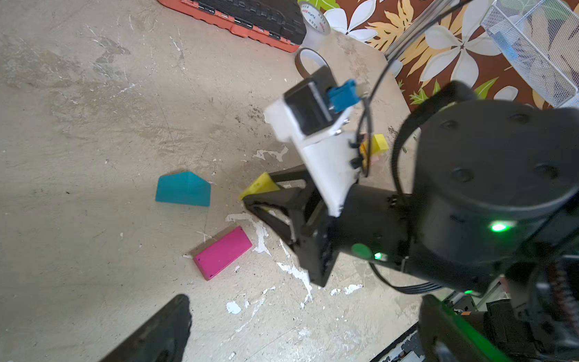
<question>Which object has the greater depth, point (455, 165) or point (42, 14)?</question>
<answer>Point (42, 14) sits farther back.</answer>
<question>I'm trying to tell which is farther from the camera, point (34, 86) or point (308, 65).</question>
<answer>Point (308, 65) is farther.</answer>
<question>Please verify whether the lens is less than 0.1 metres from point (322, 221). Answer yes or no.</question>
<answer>no</answer>
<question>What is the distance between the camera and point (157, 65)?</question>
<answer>Around 0.338 metres.</answer>
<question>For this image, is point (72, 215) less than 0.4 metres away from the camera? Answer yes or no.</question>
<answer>yes</answer>
